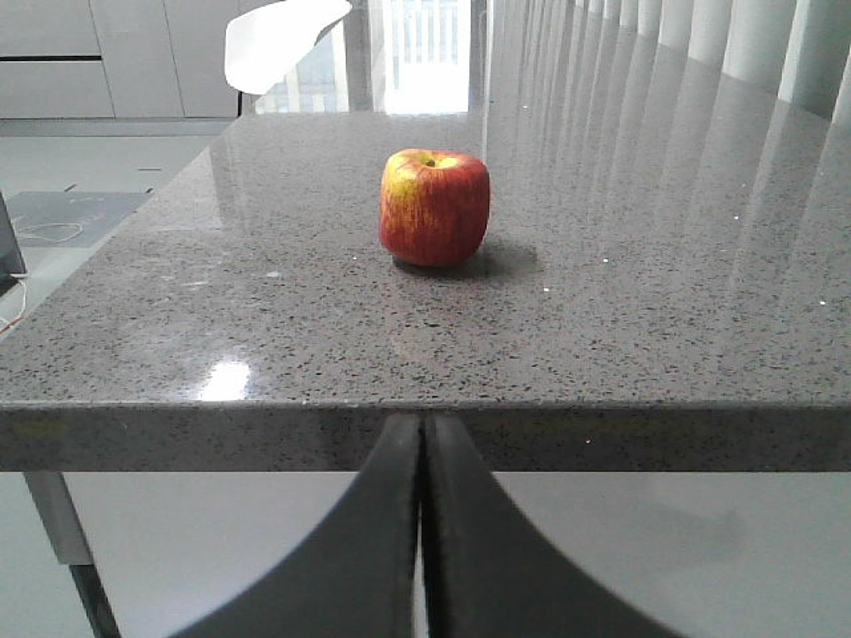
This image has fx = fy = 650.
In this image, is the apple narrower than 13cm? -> yep
